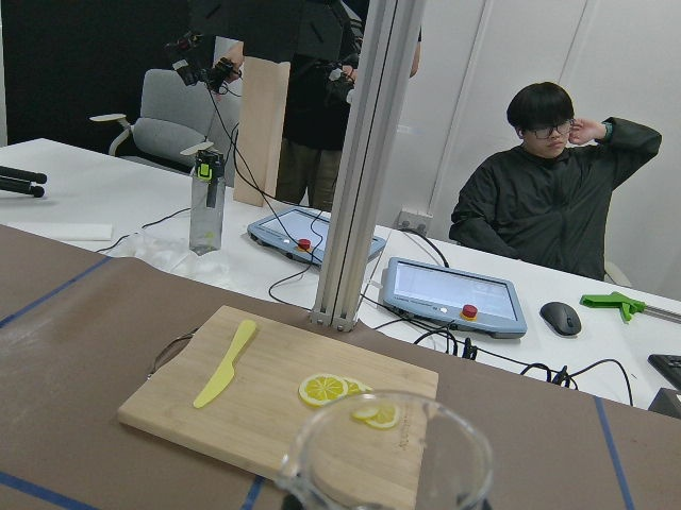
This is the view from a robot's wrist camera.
How much length does the bottle have in m? No need to be exact.
approx. 0.22 meters
Is the bottle small enough across to fit a 0.1 meters opening?
yes
